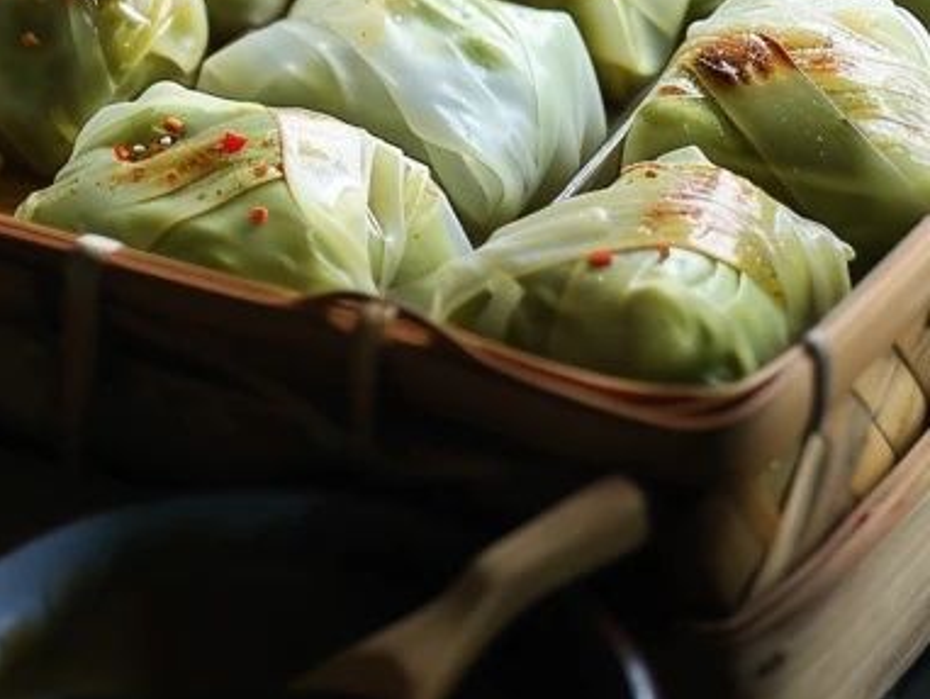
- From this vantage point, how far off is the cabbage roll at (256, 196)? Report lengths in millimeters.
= 879
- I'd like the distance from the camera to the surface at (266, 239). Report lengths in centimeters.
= 87.4
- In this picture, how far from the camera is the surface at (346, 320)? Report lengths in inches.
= 32.8
